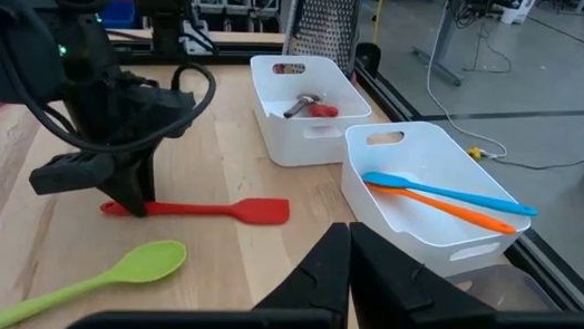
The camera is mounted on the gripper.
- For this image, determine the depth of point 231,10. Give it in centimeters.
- 212.0 centimeters.
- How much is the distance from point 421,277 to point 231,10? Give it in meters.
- 2.273 meters.
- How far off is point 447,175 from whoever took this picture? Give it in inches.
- 17.6 inches.
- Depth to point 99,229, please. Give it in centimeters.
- 39.0 centimeters.
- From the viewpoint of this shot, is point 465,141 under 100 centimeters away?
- No.
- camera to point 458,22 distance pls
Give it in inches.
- 109.7 inches.
